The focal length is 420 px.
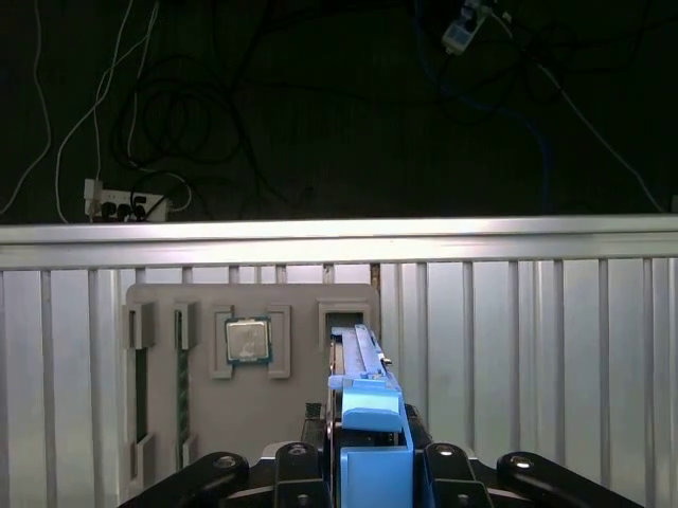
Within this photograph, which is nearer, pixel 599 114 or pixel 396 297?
pixel 396 297

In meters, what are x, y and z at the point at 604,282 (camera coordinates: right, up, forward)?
(0.233, -0.020, 0.365)

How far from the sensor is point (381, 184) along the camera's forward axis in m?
1.201

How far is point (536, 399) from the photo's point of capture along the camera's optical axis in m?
0.364

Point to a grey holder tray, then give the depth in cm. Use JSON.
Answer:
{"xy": [200, 307], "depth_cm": 34.4}

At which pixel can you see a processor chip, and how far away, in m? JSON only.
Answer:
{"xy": [249, 340], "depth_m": 0.336}

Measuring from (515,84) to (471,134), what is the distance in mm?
195

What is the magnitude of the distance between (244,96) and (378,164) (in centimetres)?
42.8

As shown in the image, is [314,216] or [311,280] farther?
[314,216]

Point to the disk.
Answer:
[364,364]

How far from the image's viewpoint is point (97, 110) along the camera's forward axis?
118.2cm

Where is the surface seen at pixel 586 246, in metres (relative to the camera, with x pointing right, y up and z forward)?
(0.216, 0.012, 0.363)

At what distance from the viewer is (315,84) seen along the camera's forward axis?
1188 mm

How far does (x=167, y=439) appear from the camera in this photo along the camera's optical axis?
0.345 metres

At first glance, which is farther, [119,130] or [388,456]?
[119,130]

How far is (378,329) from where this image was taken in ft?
1.166

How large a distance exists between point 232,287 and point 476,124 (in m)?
1.065

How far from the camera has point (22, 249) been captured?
35.1 centimetres

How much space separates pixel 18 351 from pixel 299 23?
3.700ft

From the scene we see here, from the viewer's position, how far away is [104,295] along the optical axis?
0.353m
